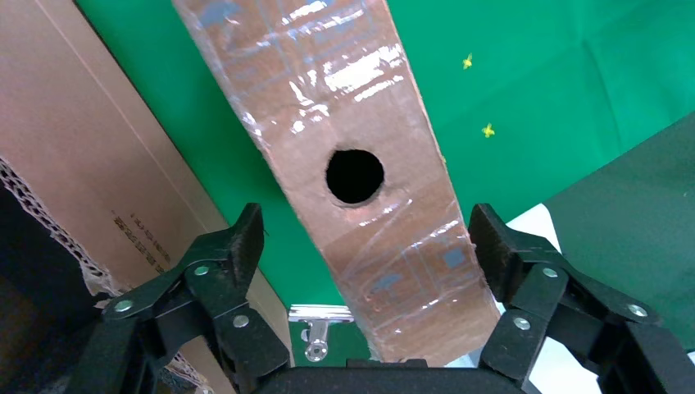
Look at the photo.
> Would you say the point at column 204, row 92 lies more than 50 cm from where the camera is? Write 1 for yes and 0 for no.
0
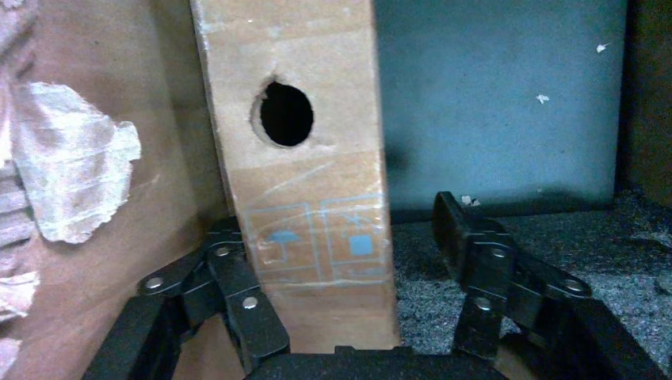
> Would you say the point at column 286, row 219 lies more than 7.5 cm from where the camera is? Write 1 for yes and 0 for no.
1
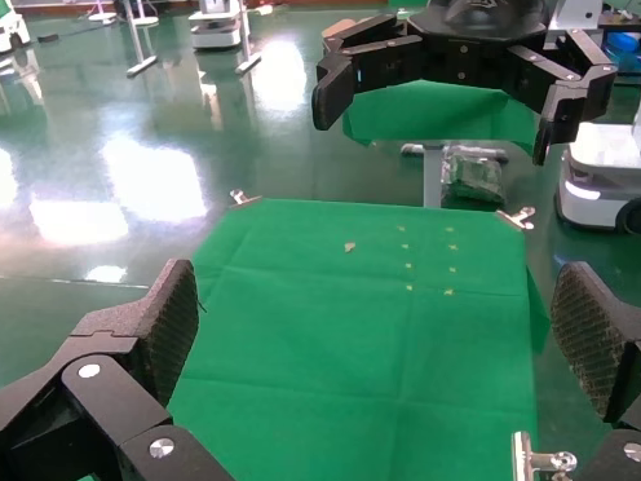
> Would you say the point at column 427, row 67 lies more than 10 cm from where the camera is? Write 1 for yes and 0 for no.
1
